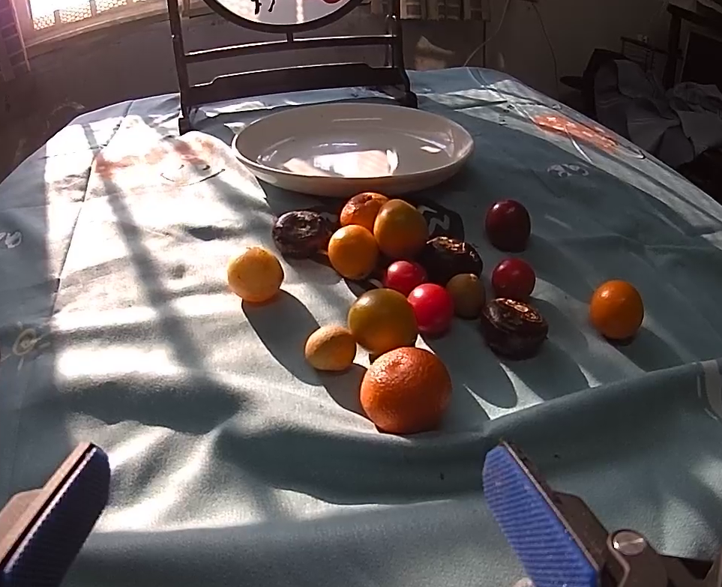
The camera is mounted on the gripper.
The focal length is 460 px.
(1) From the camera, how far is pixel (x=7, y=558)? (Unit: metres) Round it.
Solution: It's 0.05 metres away.
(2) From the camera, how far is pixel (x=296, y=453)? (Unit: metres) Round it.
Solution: The depth is 0.20 metres.
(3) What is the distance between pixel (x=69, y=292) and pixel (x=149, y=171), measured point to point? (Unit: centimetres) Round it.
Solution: They're about 22 centimetres apart.
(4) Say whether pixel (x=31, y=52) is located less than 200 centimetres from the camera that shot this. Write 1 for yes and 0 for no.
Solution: 1
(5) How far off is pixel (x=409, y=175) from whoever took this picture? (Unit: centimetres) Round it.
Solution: Looks like 38 centimetres.
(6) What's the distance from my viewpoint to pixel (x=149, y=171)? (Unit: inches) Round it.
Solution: Depth: 19 inches.
